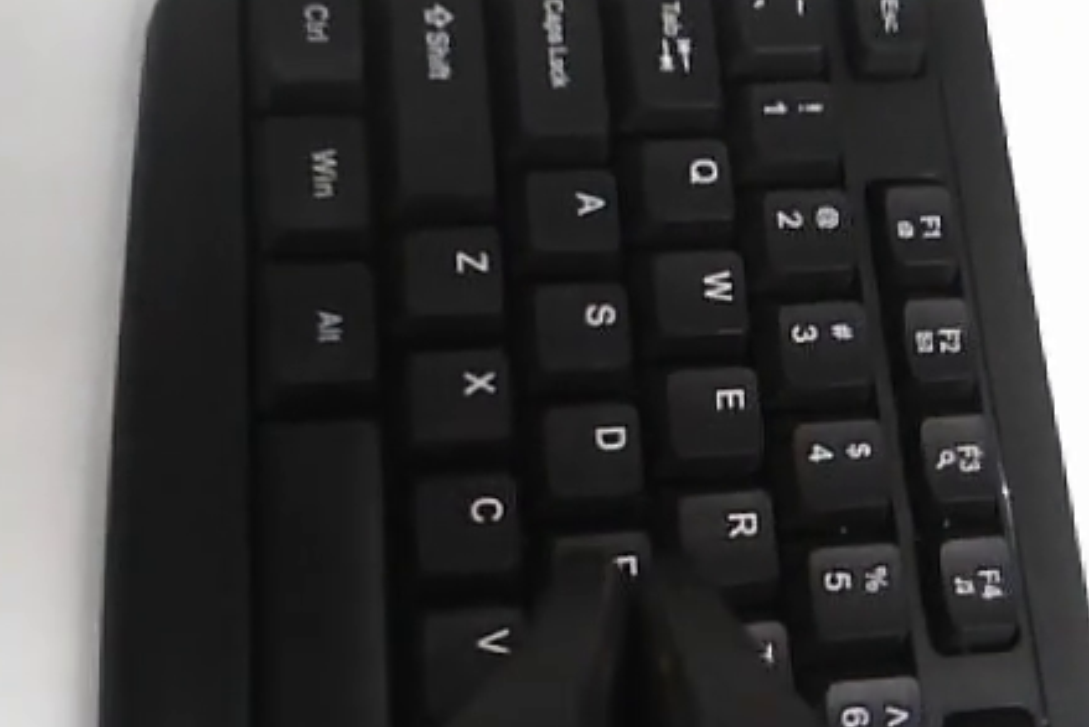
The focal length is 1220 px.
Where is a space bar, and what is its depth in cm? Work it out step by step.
Location: (323, 710)
Edge pixels: (256, 638), (385, 638)
Apparent size = 385 − 256 = 129 px
True size ≈ 1.8 cm
Depth = focal length × true size / apparent size = 1220 × 1.8 / 129 = 17.0 cm
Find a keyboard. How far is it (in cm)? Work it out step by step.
Location: (532, 259)
Edge pixels: (116, 455), (1053, 419)
Apparent size = √((1053 − 116)² + (455 − 419)²) = 938 px
True size ≈ 14.3 cm
Depth = focal length × true size / apparent size = 1220 × 14.3 / 938 = 18.6 cm
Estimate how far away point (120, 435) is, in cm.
17.9
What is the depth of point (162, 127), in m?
0.188
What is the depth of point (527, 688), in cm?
8.8
